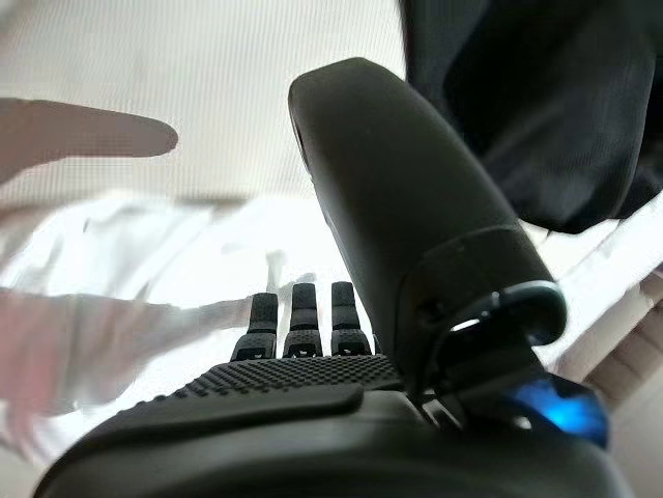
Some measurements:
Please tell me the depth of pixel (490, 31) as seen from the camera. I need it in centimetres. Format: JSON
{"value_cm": 21.1}

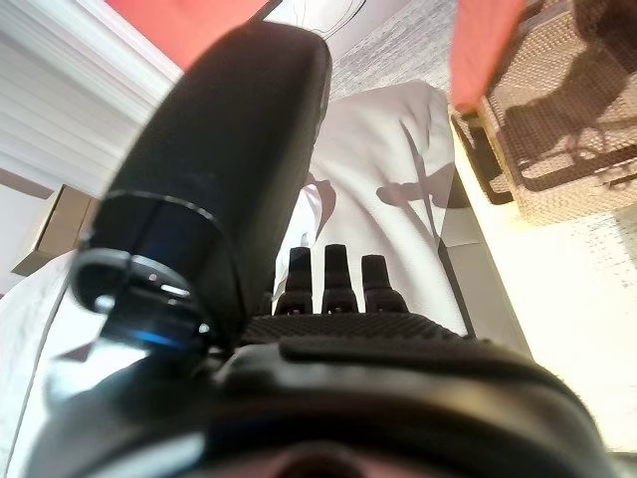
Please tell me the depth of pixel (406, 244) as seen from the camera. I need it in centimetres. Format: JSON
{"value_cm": 44.1}

